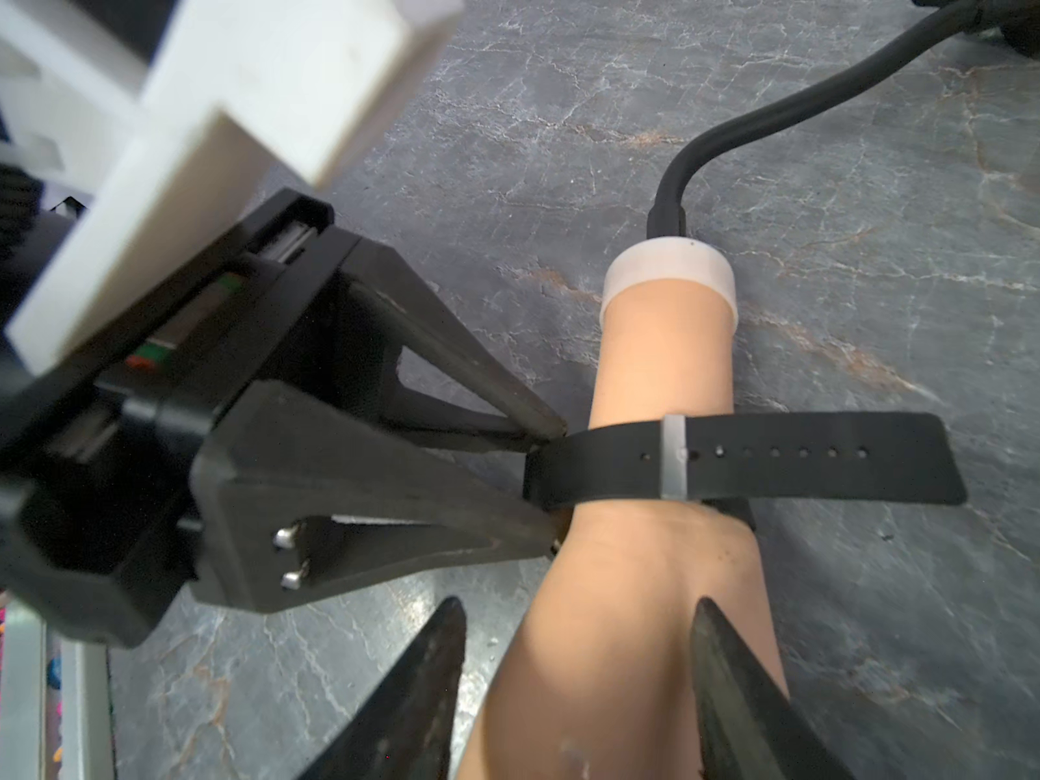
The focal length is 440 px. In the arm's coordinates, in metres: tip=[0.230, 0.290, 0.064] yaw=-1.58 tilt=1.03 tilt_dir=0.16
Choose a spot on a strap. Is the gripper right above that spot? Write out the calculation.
Strap: pixel (868, 456)
Where the gripper would land: (577, 628)
Offset right in the image ≈ 0.067 m
Offset up in the image ≈ 0.032 m
Image right, in the arm's axes = (cos(yaw), sin(yaw)) = (cos(-1.58), sin(-1.58)) = (-0.009, -1.000)
Image up, in the arm's axes = (-sin(yaw), cos(yaw)) = (1.000, -0.009)
Move = offset right × image right + offset up × image up = 0.067 × (-0.009, -1.000) + 0.032 × (1.000, -0.009) = (0.031, -0.067) m
Goal = tip + move = (0.230, 0.290) + (0.031, -0.067) = (0.261, 0.223) m
Distance to move = √(0.031² + (-0.067)²) = 0.074 m
Lined up (within 0.02 m)? 0.074 ≥ 0.02, so no
